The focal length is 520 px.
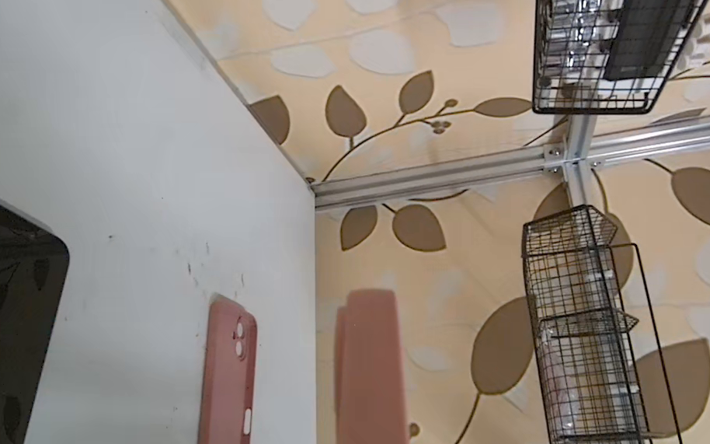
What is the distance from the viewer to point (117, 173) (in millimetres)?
392

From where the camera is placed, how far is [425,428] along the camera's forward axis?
28.70 inches

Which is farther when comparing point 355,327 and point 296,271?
point 296,271

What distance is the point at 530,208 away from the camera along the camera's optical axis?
2.638 feet

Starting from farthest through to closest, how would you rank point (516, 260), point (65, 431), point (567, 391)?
point (516, 260)
point (567, 391)
point (65, 431)

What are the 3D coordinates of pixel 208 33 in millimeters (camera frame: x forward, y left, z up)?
(570, 156, 188)

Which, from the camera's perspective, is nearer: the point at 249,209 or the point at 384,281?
the point at 249,209

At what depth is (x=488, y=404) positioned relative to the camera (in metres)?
0.718

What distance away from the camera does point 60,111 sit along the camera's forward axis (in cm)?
34.7

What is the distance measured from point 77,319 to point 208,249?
171 millimetres

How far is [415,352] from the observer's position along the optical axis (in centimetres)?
77.2

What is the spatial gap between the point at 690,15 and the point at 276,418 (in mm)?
520

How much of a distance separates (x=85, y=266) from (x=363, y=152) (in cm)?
50.7

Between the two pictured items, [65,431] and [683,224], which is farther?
[683,224]

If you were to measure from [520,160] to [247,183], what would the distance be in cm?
43.4

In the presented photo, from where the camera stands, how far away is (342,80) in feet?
2.125

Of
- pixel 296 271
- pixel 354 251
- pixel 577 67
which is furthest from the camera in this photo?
pixel 354 251

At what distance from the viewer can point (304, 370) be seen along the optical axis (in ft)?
2.265

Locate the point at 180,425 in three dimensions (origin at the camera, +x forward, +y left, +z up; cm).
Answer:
(41.8, 14.0, -15.4)

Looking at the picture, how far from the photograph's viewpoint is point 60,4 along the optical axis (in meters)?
0.362

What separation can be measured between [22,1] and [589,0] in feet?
1.149

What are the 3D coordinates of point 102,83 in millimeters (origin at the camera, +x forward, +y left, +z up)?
(390, 184, 94)

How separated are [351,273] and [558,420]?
390mm
